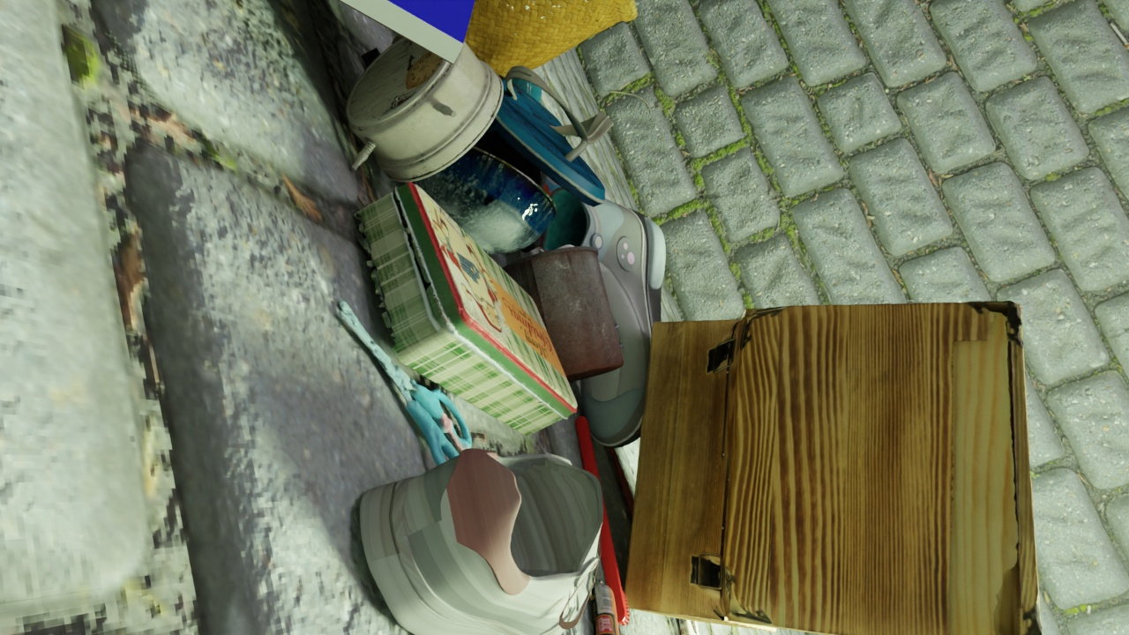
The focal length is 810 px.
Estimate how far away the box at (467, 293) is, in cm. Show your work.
Edges: (359, 211), (566, 419)
Physical size parallel to the image plane ≈ 20.0 cm
Size in the image = √((566 - 359)² + (419 - 211)²) = 293 px
Distance from the camera = focal length × physical size / size in the image = 810 × 20.0 / 293 = 55.3 cm
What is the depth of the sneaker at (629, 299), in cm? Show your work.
Edges: (618, 203), (596, 441)
Physical size parallel to the image plane ≈ 23.9 cm
Size in the image = √((618 - 596)² + (441 - 203)²) = 239 px
Distance from the camera = focal length × physical size / size in the image = 810 × 23.9 / 239 = 81.0 cm
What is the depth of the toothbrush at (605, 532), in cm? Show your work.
Edges: (577, 416), (624, 626)
Physical size parallel to the image plane ≈ 19.7 cm
Size in the image = √((624 - 577)² + (626 - 416)²) = 215 px
Distance from the camera = focal length × physical size / size in the image = 810 × 19.7 / 215 = 74.2 cm
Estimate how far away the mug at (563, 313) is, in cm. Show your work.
Edges: (547, 251), (581, 380)
Physical size parallel to the image plane ≈ 11.8 cm
Size in the image = √((581 - 547)² + (380 - 251)²) = 133 px
Distance from the camera = focal length × physical size / size in the image = 810 × 11.8 / 133 = 71.9 cm
